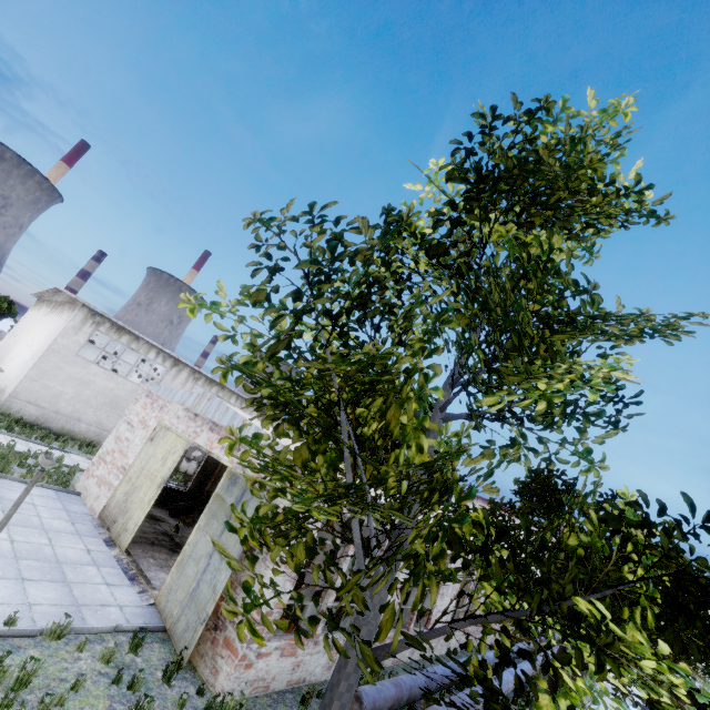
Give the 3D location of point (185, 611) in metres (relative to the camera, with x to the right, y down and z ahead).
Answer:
(-4.12, 6.26, 8.65)

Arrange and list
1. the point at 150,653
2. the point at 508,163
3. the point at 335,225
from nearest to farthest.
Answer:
1. the point at 335,225
2. the point at 508,163
3. the point at 150,653

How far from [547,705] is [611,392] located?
285 centimetres

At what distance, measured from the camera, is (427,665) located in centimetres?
1480

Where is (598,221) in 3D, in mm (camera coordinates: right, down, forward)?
(3483, -1912, 5078)

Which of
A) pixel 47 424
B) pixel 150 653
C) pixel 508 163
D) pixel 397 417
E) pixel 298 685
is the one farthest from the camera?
pixel 47 424

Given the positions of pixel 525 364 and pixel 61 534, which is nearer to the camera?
pixel 525 364

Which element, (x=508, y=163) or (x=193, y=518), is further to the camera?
(x=193, y=518)

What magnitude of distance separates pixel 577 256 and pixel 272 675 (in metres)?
11.4

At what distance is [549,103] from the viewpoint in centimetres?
404

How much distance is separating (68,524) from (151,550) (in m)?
2.82

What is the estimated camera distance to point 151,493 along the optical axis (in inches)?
489

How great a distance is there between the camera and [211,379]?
30.1m

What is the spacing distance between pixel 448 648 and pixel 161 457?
16.3 meters

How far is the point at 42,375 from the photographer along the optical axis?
2180cm

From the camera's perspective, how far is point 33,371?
21.5 metres

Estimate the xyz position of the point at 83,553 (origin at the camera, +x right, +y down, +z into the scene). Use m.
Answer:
(-8.16, 5.96, 10.68)

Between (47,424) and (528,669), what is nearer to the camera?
(528,669)

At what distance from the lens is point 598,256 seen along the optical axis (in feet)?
21.3

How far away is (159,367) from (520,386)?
4585cm

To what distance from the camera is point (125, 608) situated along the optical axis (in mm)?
9055

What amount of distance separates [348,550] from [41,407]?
2259 centimetres

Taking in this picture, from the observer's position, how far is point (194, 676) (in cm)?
788
